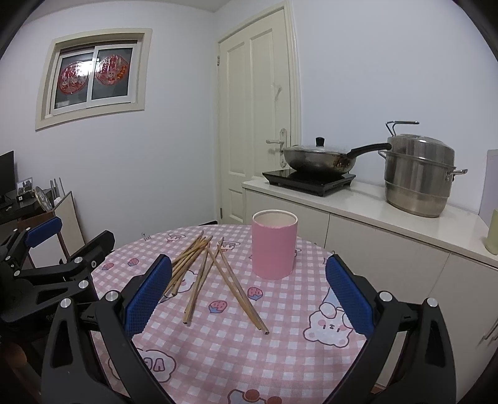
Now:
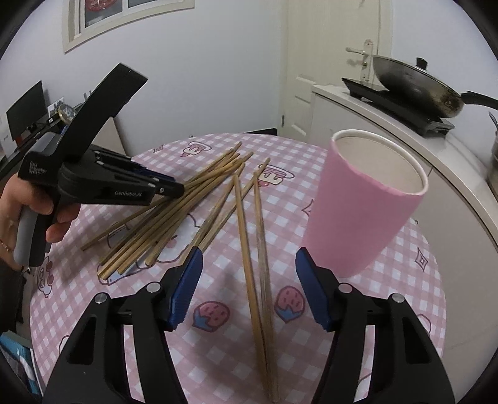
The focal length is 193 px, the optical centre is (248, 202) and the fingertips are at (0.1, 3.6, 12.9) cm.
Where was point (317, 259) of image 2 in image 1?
[262, 273]
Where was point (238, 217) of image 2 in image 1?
[216, 266]
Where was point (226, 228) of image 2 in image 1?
[211, 272]
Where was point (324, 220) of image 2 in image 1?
[258, 255]
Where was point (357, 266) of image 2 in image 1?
[283, 272]
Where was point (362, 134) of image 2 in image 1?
[268, 211]
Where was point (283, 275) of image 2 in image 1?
[247, 284]
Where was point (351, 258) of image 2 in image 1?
[277, 269]
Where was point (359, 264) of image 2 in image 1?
[282, 268]
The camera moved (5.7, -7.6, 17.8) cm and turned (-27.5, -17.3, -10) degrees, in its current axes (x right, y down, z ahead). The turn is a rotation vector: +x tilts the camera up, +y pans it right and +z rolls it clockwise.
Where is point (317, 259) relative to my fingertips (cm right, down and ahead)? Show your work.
In image 1: (262, 273)
Lens distortion: small
Corrected for the turn = (262, 273) rotated by (27.5, 17.3, 10) degrees = (317, 185)
Parallax in y = 185 − 259 = -74 px
Pixels from centre = 185 − 202 = -17 px
Depth = (focal length × move down − pixels from centre × move ahead) ÷ parallax = (193 × (-7.6) − (-17) × 17.8) ÷ (-74) = (-1466.8 − (-302.6)) ÷ (-74) = -1164.2 ÷ (-74) = 15.7 cm
Right of the camera ≈ 6.2 cm
Down from the camera ≈ 5.1 cm
Offset = (right, down, depth) − fingertips = (6.2, 5.1, 15.7) − (0.1, 3.6, 12.9) = (6.1, 1.5, 2.8) cm
Between the fingers? no
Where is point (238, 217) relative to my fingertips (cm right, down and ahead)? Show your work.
In image 1: (216, 266)
Lens distortion: too large to triangulate
Depth by eye ≈ 20.7 cm
Right of the camera = (x − centre x) × depth ÷ focal length = (238 − 248) × 20.7 ÷ 193 = -1.1 cm
Down from the camera = (y − centre y) × depth ÷ focal length = (217 − 202) × 20.7 ÷ 193 = 1.6 cm
Offset = (right, down, depth) − fingertips = (-1.1, 1.6, 20.7) − (0.1, 3.6, 12.9) = (-1.2, -2.0, 7.8) cm
Between the fingers? no
